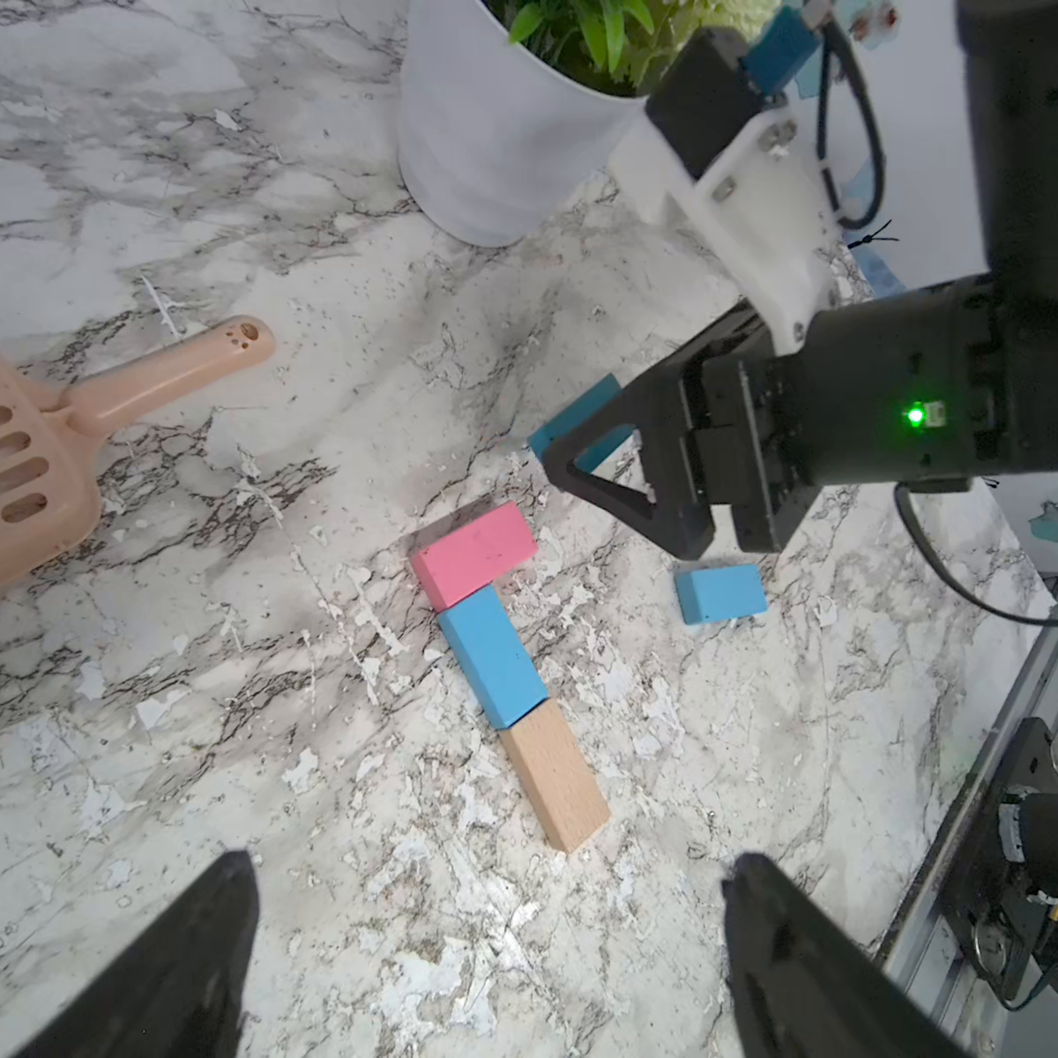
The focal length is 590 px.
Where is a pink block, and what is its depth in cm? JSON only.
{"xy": [458, 563], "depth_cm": 28.4}
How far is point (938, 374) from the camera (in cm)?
15.6
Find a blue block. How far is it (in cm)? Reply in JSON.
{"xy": [476, 626], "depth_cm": 27.8}
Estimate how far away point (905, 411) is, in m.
0.163
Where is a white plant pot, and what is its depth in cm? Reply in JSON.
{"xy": [506, 134], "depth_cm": 28.1}
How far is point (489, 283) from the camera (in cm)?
35.9
